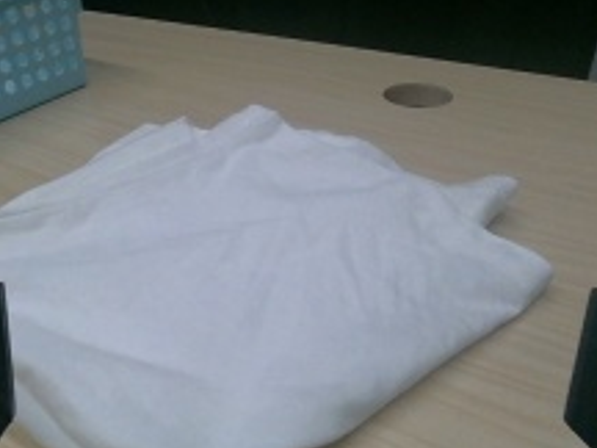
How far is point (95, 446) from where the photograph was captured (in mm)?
175

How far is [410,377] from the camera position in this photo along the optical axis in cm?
20.9

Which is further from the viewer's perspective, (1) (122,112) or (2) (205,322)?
(1) (122,112)

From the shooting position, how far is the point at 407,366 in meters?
0.21

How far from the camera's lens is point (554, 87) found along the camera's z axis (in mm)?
466

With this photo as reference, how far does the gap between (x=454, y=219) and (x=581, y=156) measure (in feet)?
0.45

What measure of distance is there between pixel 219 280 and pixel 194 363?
43 millimetres

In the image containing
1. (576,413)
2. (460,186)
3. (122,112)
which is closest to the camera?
(576,413)

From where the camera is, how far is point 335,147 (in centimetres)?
32.6

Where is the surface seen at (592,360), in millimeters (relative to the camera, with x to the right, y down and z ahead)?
(39, 19, 85)

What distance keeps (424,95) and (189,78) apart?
186 mm

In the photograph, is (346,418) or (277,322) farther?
(277,322)

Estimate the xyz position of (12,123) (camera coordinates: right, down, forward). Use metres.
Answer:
(-0.211, -0.075, 0.426)

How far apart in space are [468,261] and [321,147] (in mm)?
105

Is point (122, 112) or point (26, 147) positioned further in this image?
point (122, 112)

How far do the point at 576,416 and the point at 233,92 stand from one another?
41.1 centimetres

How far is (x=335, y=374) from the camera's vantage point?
203 millimetres

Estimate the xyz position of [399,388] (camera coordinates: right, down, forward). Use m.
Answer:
(0.034, 0.056, 0.206)

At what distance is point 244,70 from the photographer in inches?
20.08

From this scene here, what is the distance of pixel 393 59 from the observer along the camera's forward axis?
52.9 centimetres

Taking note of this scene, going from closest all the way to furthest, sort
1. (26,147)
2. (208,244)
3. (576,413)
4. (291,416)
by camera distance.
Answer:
(576,413)
(291,416)
(208,244)
(26,147)

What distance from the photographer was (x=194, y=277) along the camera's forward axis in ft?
0.79

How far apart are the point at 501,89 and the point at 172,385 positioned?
362 millimetres
